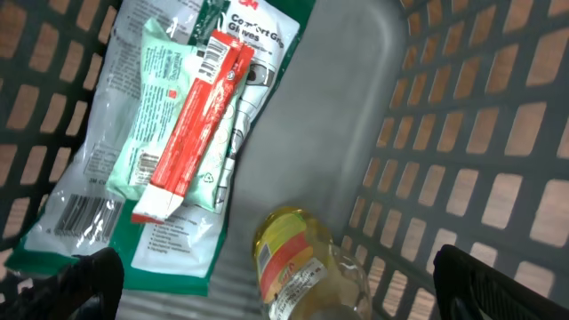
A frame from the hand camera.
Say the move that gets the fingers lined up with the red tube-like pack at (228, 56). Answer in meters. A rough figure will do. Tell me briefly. Move the gripper 0.04 meters to the left and 0.05 meters up.
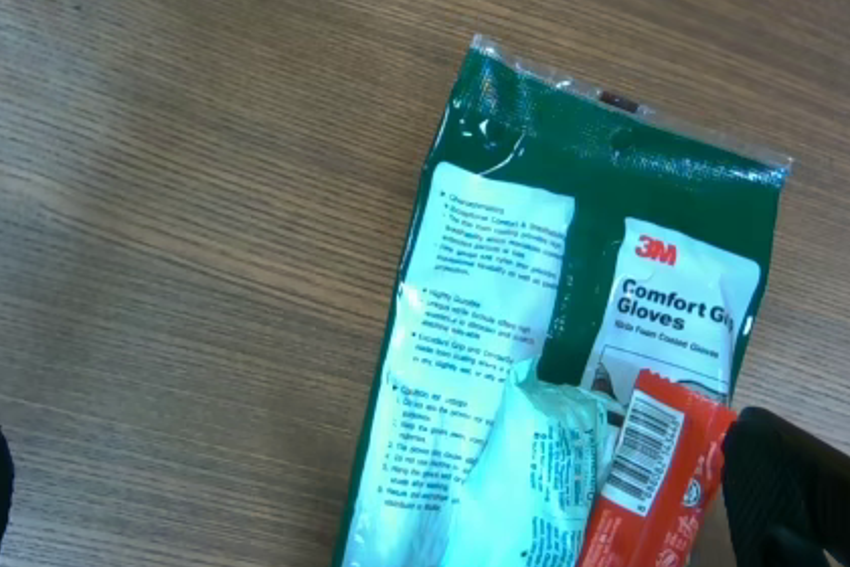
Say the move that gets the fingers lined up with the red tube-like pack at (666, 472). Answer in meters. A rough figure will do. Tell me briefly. Move the gripper 0.08 meters to the right and 0.08 meters down.
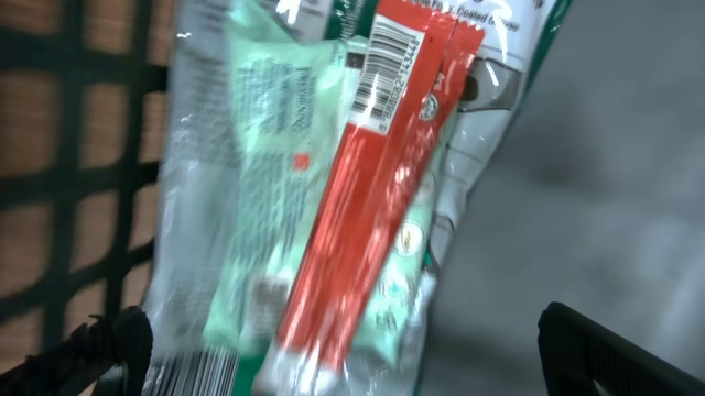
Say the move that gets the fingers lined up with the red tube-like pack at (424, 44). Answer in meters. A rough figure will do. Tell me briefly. Move the gripper 0.02 meters to the right and 0.07 meters up.
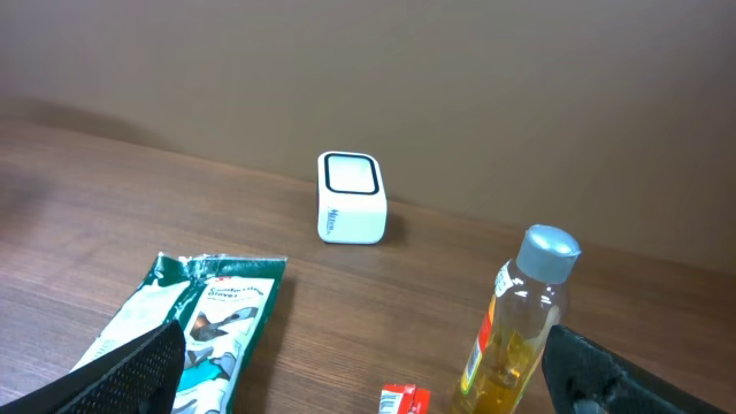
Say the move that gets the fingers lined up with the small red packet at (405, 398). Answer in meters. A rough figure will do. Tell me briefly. Move the gripper 0.03 meters to the right and 0.15 meters down.
